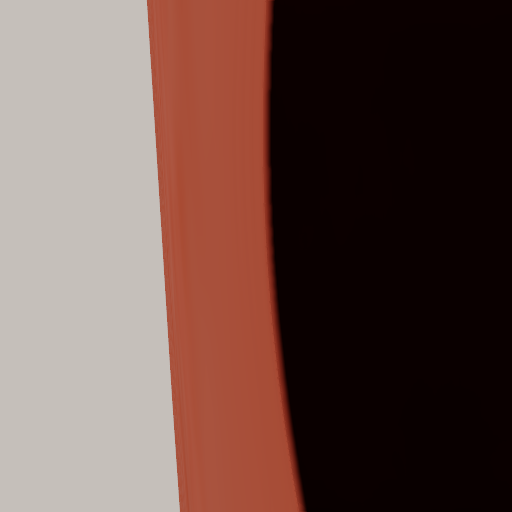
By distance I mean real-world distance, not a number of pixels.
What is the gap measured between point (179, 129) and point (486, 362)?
12.9 cm

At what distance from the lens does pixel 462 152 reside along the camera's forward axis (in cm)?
15.8

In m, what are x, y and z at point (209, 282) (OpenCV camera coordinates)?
(-0.005, 0.003, 0.046)

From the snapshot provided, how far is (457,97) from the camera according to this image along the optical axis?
0.158 meters

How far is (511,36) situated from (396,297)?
0.372 feet

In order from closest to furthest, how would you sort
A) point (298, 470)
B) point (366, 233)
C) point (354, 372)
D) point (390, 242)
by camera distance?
point (390, 242) < point (366, 233) < point (354, 372) < point (298, 470)

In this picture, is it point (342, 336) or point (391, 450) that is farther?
point (342, 336)

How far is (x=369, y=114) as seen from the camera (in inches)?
8.80

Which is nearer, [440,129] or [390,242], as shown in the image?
[440,129]

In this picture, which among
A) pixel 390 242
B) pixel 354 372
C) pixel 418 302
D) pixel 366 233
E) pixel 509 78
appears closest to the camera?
pixel 509 78

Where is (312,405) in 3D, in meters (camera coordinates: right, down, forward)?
(0.043, 0.114, 0.343)

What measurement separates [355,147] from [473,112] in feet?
0.306

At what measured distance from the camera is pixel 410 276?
196 millimetres

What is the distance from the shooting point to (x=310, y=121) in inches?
12.14

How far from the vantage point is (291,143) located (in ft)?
1.163

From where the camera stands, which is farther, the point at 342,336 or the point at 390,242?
the point at 342,336

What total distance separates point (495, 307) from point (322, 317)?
0.168m

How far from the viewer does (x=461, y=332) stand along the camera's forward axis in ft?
0.539

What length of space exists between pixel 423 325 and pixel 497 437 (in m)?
0.051

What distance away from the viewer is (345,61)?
0.247m

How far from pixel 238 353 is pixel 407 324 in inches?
7.30

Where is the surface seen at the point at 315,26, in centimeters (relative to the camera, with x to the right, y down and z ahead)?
(3.8, -14.6, 28.8)

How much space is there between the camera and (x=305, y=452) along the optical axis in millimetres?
370
